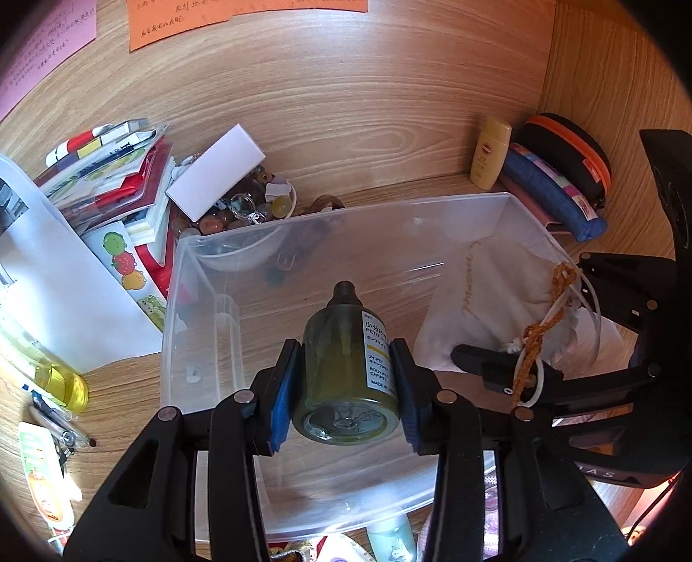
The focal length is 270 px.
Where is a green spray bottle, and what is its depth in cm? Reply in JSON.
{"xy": [341, 368], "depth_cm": 9.1}
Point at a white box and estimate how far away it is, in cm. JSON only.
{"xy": [216, 172], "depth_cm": 15.7}
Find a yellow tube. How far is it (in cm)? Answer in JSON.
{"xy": [491, 151], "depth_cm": 27.5}
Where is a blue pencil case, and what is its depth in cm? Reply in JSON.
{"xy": [558, 194], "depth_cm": 23.1}
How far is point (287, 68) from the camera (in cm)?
17.4
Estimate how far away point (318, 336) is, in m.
0.11
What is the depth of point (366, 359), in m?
0.10
